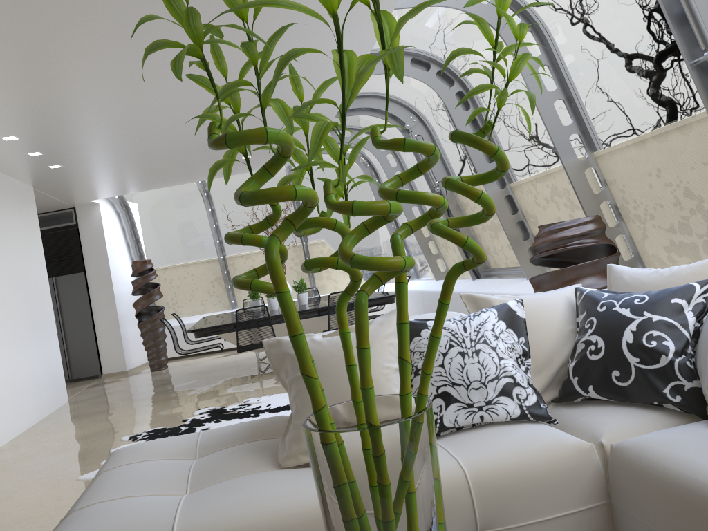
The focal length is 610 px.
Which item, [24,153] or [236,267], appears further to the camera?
[236,267]

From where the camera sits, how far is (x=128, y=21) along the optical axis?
3.84m

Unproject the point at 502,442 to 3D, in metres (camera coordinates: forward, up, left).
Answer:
(2.10, -0.61, -0.51)

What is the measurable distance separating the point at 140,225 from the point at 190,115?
572cm

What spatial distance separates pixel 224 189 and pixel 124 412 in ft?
17.2

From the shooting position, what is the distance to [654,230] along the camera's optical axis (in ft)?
15.0

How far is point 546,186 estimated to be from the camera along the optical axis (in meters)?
5.70

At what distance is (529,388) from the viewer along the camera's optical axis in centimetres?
233

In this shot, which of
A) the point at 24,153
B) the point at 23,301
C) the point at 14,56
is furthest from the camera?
the point at 23,301

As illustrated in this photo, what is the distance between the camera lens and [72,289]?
1029cm

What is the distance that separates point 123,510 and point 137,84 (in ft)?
12.6

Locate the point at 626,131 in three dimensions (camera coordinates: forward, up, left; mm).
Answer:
(4474, 981, -1985)

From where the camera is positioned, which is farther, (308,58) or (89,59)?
(308,58)

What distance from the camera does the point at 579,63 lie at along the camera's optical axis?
462 cm

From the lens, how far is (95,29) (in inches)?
152

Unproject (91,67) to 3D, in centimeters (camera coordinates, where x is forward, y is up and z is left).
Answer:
(446, 144, 191)

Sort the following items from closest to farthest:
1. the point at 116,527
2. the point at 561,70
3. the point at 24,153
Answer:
the point at 116,527, the point at 561,70, the point at 24,153

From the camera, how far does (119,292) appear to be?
10.4 meters

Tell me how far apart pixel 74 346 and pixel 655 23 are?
9673 millimetres

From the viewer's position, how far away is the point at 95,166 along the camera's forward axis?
7.58m

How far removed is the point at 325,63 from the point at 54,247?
23.5 ft

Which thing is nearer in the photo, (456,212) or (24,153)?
(24,153)

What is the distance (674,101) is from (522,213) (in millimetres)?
2549
